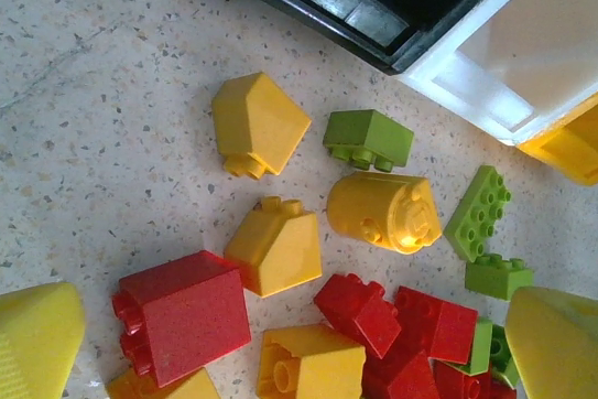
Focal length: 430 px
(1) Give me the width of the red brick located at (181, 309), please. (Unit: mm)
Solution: 48
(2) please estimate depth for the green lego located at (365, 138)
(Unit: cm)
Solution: 20.3
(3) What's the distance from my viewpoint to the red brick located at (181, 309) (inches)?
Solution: 6.0
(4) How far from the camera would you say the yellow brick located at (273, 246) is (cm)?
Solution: 17.4
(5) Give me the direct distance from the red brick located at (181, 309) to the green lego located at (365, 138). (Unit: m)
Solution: 0.110
